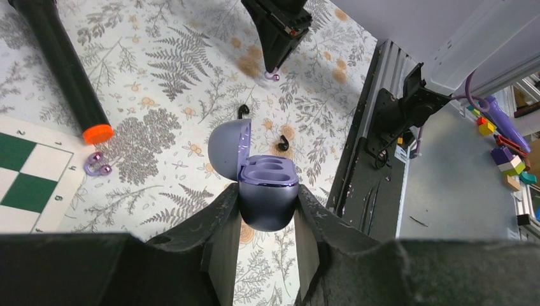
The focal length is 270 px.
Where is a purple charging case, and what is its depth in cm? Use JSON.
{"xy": [265, 175], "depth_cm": 12.4}
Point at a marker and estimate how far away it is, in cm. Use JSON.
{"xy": [78, 95], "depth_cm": 32.5}
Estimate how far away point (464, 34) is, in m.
0.394
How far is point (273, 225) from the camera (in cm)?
12.3
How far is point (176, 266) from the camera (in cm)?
4.9
